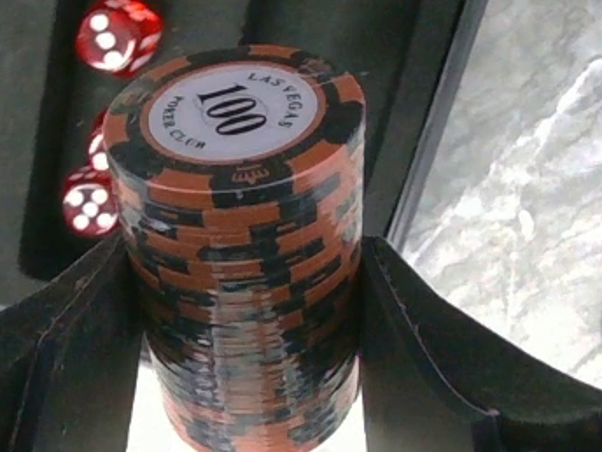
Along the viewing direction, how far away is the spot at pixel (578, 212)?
25.4 cm from the camera.
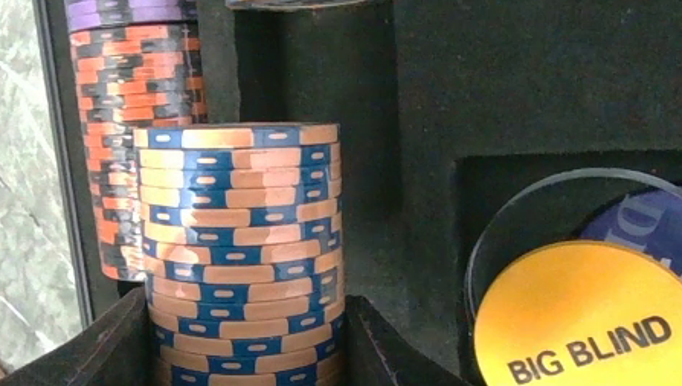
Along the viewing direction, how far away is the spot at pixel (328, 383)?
12.6 cm from the camera.
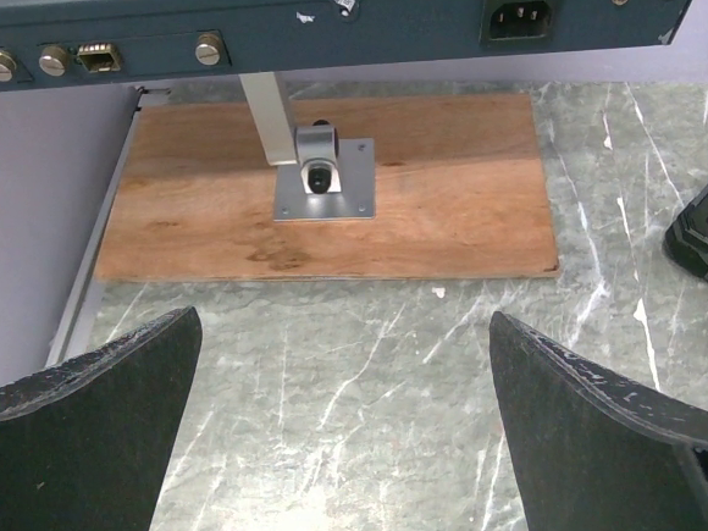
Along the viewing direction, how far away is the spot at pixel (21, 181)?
48.8 cm from the camera.
